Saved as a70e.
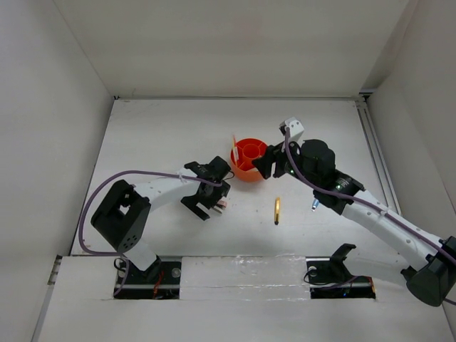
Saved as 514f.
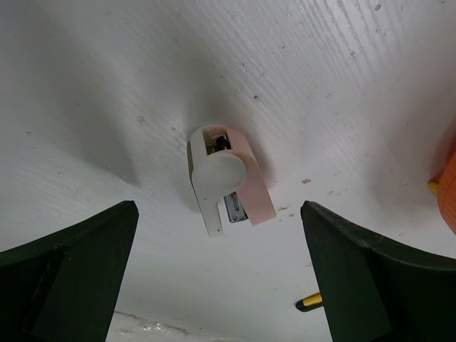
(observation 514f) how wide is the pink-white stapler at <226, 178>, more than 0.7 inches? yes
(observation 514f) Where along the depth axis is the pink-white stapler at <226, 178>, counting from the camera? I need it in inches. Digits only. 5.2
